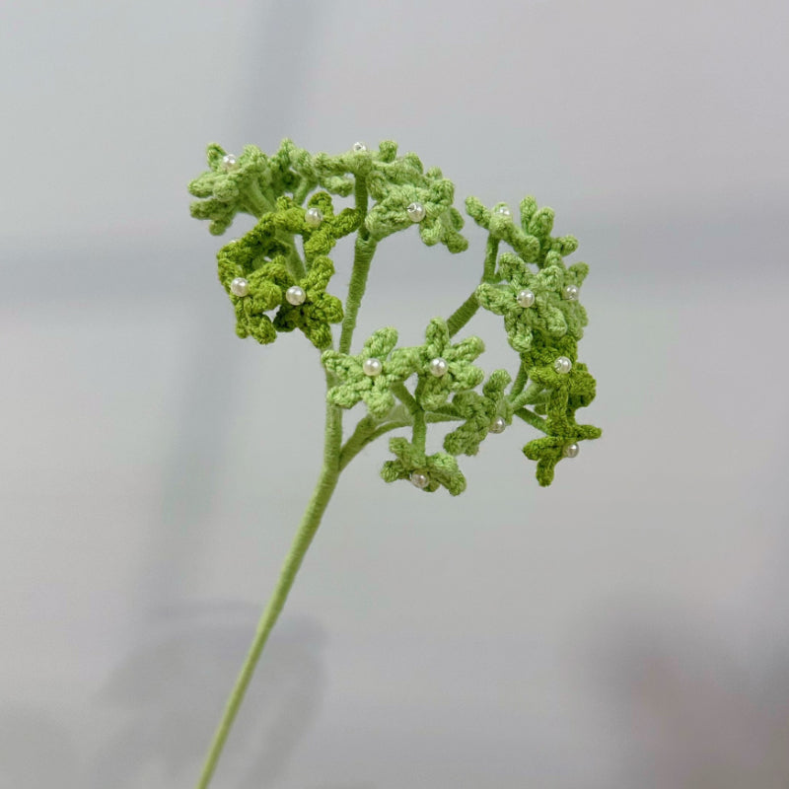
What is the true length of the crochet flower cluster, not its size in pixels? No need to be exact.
About 10 centimetres
